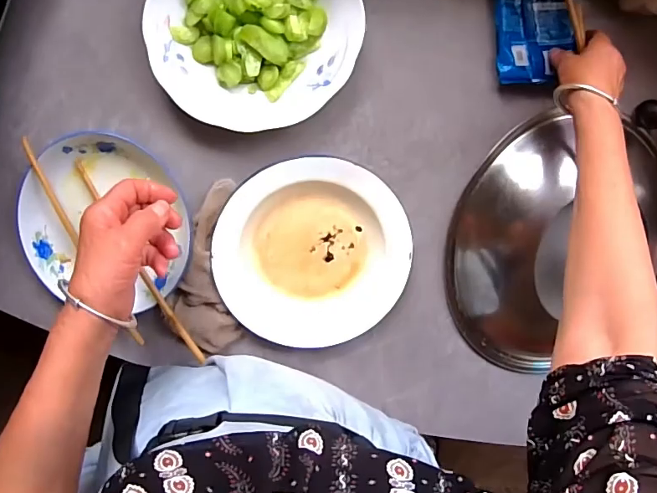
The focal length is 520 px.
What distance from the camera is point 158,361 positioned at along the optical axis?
21.98 inches

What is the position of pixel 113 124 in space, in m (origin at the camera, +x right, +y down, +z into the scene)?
(-0.215, -0.116, 0.474)

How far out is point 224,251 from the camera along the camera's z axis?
0.494 m

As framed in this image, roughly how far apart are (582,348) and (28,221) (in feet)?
1.668

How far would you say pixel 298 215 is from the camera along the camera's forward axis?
1.687ft

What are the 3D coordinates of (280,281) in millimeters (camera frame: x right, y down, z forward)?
(-49, 36, 530)

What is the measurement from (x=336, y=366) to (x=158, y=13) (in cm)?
41.0

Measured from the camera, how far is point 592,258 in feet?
1.128

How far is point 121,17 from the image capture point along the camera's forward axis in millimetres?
444

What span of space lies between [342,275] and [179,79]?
10.04 inches

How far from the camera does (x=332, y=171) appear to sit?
1.627 ft

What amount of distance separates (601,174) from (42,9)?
0.544 meters

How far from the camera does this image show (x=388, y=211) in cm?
50.3

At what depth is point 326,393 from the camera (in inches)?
17.66

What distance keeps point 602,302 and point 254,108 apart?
0.332 metres

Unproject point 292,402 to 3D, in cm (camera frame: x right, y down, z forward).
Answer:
(-3.0, 13.1, 42.1)

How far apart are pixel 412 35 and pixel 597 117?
20.4 centimetres

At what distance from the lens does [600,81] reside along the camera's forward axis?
390mm
